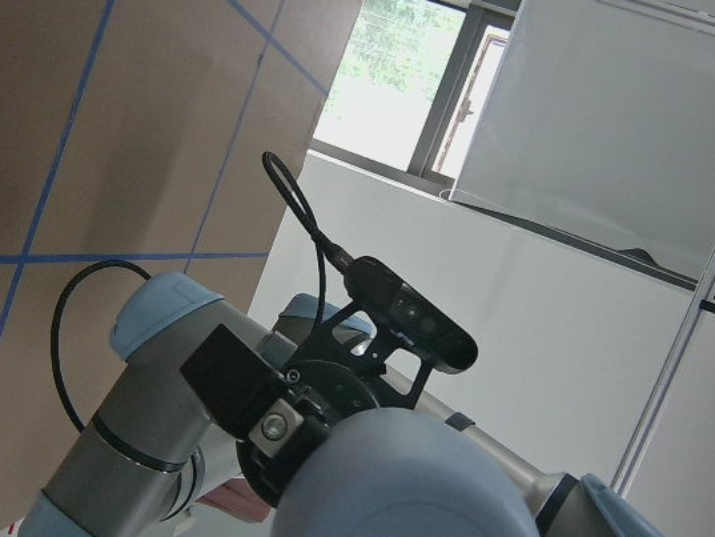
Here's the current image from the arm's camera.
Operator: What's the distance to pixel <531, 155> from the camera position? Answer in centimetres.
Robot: 253.8
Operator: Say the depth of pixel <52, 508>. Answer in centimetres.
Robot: 46.0
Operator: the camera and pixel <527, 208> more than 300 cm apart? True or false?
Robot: false
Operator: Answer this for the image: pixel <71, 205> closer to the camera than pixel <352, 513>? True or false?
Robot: false
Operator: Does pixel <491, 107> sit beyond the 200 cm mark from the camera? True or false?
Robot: true
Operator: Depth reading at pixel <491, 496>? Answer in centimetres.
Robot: 22.5
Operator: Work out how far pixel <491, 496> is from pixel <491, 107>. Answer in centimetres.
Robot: 251.4
